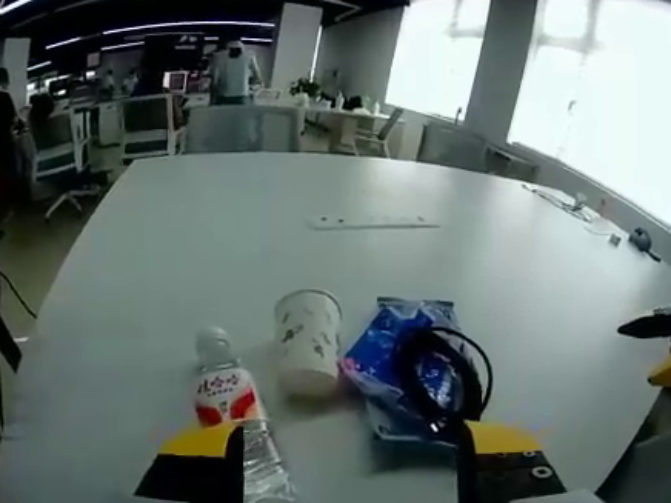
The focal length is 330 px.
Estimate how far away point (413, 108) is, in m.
3.855
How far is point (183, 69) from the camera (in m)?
2.343
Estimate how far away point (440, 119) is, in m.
3.375
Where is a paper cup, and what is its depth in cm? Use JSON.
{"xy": [308, 313], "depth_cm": 27.8}
